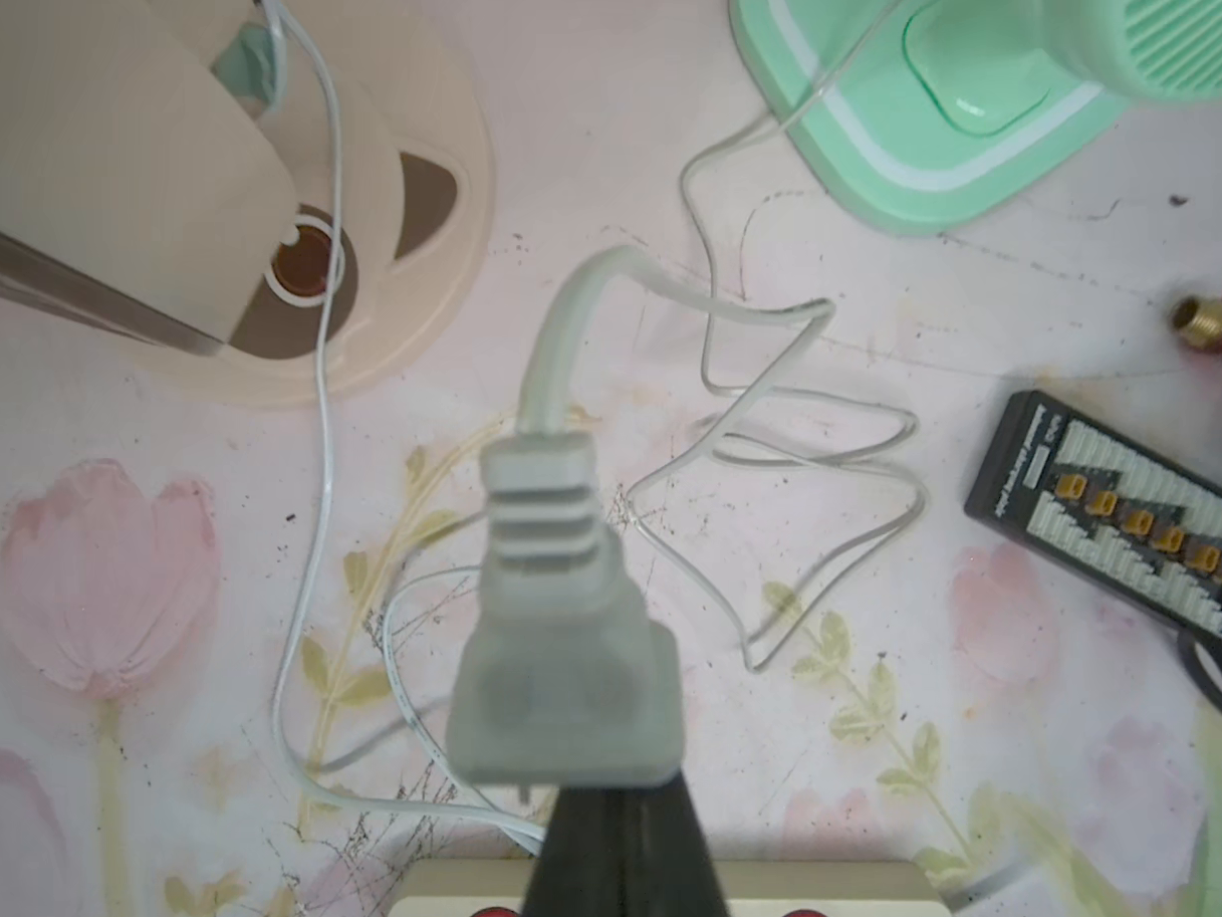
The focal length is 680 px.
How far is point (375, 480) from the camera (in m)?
0.35
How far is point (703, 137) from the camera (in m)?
0.37
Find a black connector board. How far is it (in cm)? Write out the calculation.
Pixel: (1077, 491)
Endpoints: (1101, 585), (1167, 461)
Span in pixels = √((1167 − 1101)² + (585 − 461)²) = 140 px
Actual span ≈ 6.7 cm
Distance = focal length × actual span ÷ span in pixels = 680 × 6.7 ÷ 140 = 32.5 cm
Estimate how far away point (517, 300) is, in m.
0.36
